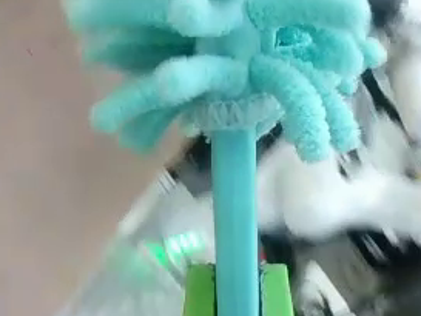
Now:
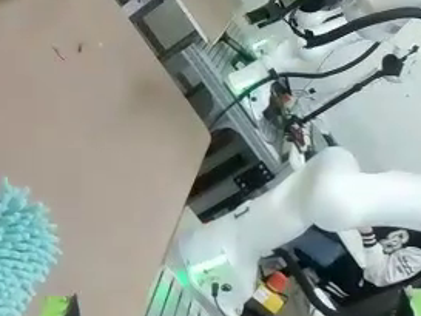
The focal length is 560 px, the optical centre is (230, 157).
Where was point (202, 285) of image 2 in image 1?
[179, 263]
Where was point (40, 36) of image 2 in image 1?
[13, 34]
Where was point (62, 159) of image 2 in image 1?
[14, 156]
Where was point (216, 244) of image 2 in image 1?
[198, 224]
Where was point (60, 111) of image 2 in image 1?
[22, 108]
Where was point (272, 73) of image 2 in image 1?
hidden
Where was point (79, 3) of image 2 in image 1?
out of view
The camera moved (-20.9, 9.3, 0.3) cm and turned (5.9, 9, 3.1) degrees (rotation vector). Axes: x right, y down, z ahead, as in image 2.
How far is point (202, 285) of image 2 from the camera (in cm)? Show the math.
In image 1: (179, 263)
Lens distortion: small
Without the rotation = (179, 263) rotated by (-5.9, -9, -3.1) degrees = (93, 333)
Shift in x = 93 - 202 = -109 px
Pixels from centre = 93 - 230 = -137 px
Depth = (focal length · move right - pixels from centre · move ahead) / shift = (560 · (-20.9) - (-137) · 0.3) / (-109) = (-11704 - (-41.1)) / (-109) = -11662.9 / (-109) = 107.0 cm
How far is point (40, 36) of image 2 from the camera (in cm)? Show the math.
In image 1: (13, 34)
Lens distortion: too large to triangulate
Estimated depth ≈ 80.8 cm
